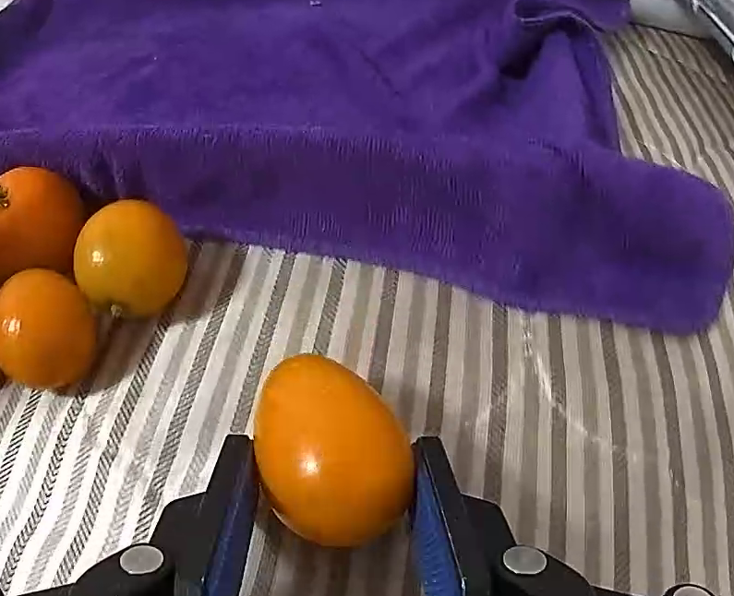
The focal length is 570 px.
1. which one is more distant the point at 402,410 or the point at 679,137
Of the point at 402,410 and the point at 679,137, the one farther from the camera is the point at 679,137.
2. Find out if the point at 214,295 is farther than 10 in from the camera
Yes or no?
no
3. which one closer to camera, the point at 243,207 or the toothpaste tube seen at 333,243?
The camera can't see the toothpaste tube from here.
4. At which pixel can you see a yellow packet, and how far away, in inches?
I'd need a view that shows the yellow packet, and this one doesn't.
